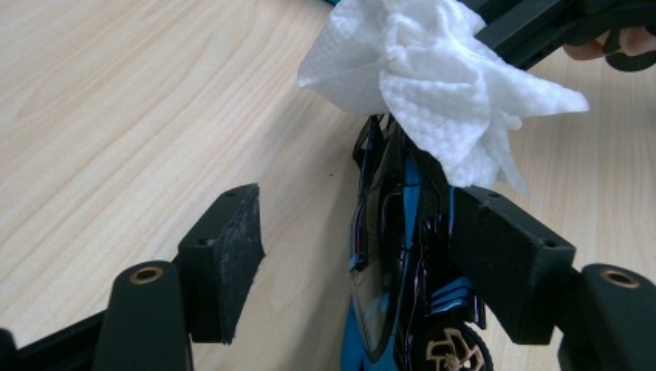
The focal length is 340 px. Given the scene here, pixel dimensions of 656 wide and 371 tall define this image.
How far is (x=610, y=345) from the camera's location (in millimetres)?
50

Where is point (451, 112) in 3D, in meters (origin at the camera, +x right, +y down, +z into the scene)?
(0.034, -0.021, 0.094)

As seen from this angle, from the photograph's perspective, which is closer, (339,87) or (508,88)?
(508,88)

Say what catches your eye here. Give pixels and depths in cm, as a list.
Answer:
- wipe [433,76]: 9.4 cm

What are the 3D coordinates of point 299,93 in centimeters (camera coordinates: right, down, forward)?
(-1.8, -5.8, 21.2)

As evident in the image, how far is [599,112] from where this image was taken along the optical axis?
9.41 inches

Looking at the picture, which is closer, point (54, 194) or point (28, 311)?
point (28, 311)

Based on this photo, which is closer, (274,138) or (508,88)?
(508,88)

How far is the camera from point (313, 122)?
202 millimetres

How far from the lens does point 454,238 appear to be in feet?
0.300

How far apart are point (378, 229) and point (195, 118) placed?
0.438ft

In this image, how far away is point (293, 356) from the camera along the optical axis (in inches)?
5.57

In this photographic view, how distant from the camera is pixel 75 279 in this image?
0.475 feet

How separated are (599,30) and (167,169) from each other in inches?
7.43

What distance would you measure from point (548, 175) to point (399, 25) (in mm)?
162

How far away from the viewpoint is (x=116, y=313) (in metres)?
0.053

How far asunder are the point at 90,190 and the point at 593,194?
281 millimetres

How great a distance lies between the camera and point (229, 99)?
0.664 feet
